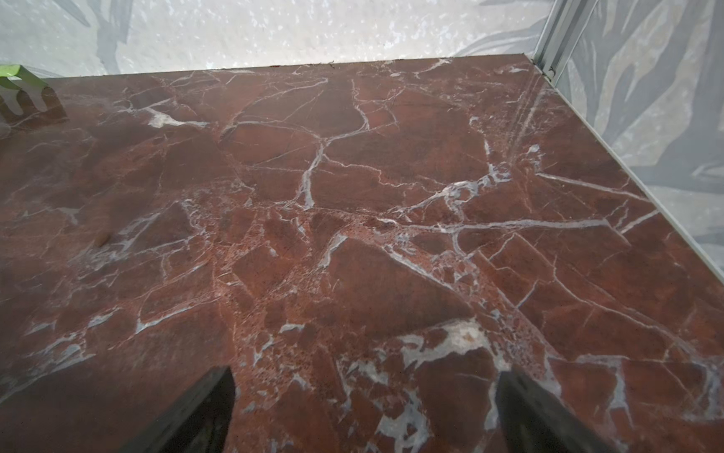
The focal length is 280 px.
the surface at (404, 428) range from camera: 14 cm
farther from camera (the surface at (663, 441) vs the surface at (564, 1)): The surface at (564, 1)
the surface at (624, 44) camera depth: 30 cm
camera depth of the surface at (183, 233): 21 cm
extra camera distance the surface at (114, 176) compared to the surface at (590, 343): 9 cm
